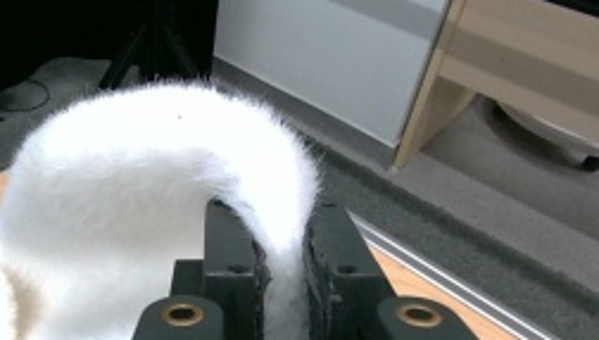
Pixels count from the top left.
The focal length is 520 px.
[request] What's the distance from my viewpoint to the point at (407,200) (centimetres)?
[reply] That's 153.0 centimetres.
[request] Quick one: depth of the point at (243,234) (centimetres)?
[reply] 9.2 centimetres, roughly.
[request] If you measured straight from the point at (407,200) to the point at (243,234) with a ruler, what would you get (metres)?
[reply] approx 1.474 metres
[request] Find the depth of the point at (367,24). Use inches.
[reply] Maybe 57.0 inches.
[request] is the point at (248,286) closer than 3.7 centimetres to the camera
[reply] No
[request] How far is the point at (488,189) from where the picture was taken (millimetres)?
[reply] About 1598 millimetres.
